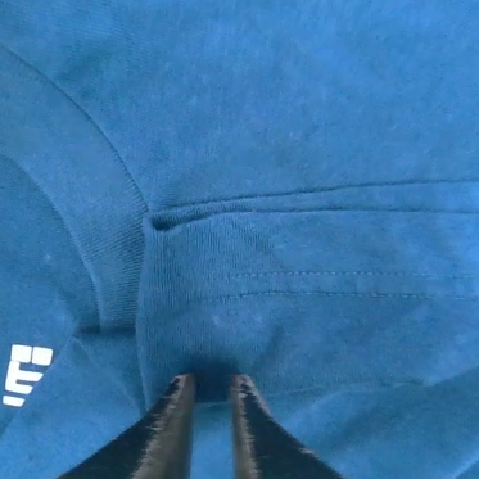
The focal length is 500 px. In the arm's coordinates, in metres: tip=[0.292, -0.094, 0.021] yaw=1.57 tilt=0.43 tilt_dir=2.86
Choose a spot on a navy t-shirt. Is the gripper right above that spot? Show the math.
Navy t-shirt: pixel (362, 198)
Spot straight below the gripper: (212, 375)
Offset right in the picture ≈ 0.044 m
Offset up in the picture ≈ 0.051 m
Picture right, in the arm's axes = (cos(yaw), sin(yaw)) = (cos(1.57), sin(1.57)) = (0.001, 1.000)
Picture up, in the arm's axes = (-sin(yaw), cos(yaw)) = (-1.000, 0.001)
Move = offset right × picture right + offset up × picture up = 0.044 × (0.001, 1.000) + 0.051 × (-1.000, 0.001) = (-0.051, 0.044) m
Target = tip + move = (0.292, -0.094) + (-0.051, 0.044) = (0.241, -0.050) m
Distance to move = √((-0.051)² + 0.044²) = 0.067 m
Lined up (within 0.02 m)? 0.067 ≥ 0.02, so no
